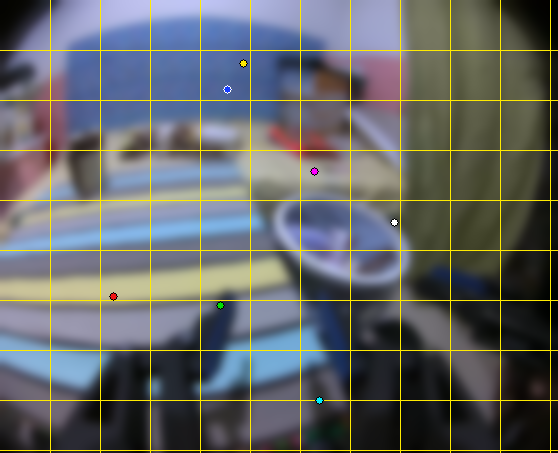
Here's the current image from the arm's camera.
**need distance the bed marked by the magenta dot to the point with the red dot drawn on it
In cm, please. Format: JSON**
{"value_cm": 76.0}

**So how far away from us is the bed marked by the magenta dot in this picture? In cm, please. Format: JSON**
{"value_cm": 78.7}

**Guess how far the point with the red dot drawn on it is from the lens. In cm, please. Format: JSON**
{"value_cm": 18.5}

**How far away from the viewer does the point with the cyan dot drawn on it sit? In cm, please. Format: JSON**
{"value_cm": 14.5}

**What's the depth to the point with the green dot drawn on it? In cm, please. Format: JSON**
{"value_cm": 10.0}

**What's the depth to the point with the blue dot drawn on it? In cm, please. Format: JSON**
{"value_cm": 118.7}

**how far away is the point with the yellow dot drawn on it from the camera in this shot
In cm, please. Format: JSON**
{"value_cm": 109.7}

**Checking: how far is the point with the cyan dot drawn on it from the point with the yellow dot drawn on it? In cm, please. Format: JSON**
{"value_cm": 167.8}

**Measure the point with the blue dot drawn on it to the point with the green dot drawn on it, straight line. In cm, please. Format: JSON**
{"value_cm": 156.0}

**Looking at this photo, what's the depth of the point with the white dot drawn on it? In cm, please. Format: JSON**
{"value_cm": 96.1}

